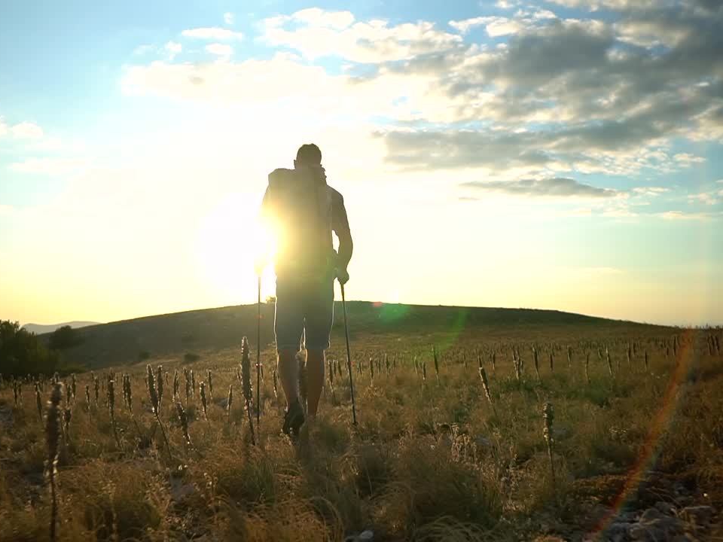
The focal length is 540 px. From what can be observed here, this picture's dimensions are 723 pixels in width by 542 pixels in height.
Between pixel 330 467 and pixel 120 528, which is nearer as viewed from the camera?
pixel 120 528

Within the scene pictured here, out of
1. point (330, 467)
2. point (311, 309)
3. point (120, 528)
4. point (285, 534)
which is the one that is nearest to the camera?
point (285, 534)

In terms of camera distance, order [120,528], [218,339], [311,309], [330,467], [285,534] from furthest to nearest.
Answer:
[218,339], [311,309], [330,467], [120,528], [285,534]

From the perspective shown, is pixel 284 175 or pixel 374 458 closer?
pixel 374 458

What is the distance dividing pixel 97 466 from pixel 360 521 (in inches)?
73.1

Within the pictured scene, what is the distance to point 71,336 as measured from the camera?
186 ft

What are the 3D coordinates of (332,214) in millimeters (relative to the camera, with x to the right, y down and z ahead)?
(-316, -603, 5754)

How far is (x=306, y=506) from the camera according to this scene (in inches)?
116

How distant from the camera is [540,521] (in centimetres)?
300

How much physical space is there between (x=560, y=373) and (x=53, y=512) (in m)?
11.1

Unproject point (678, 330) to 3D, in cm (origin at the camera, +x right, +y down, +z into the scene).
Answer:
(2829, 530, 5053)

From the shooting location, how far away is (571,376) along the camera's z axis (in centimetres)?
1075

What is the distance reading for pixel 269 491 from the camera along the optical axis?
10.9 feet

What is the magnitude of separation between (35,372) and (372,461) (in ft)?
116

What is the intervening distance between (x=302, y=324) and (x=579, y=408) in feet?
11.4

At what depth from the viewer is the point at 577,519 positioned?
3.03m

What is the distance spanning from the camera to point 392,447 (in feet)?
13.9

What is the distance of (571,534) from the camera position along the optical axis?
9.40 ft

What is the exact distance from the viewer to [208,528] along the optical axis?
118 inches

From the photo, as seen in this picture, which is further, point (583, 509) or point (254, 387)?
point (254, 387)

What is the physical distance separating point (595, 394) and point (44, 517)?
294 inches

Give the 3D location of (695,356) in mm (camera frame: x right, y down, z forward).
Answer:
(8257, 2126, 14042)

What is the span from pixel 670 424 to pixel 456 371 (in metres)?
9.22
